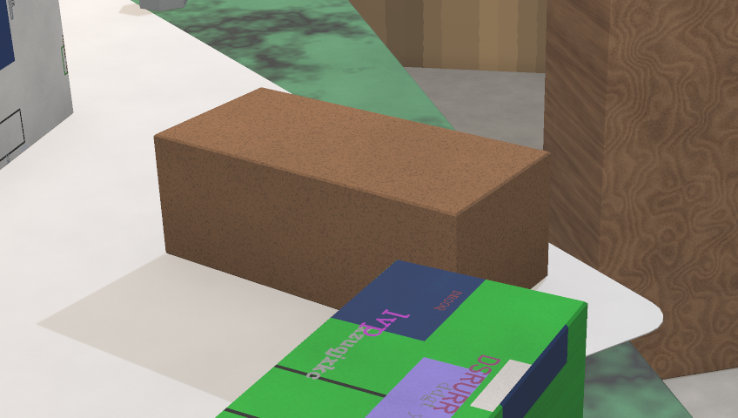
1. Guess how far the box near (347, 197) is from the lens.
approximately 50.8 centimetres
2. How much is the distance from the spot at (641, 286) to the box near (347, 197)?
approximately 149.9 centimetres
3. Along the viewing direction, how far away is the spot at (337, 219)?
approximately 51.6 centimetres
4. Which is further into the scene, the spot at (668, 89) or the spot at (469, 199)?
the spot at (668, 89)
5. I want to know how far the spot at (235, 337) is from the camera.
approximately 51.7 centimetres
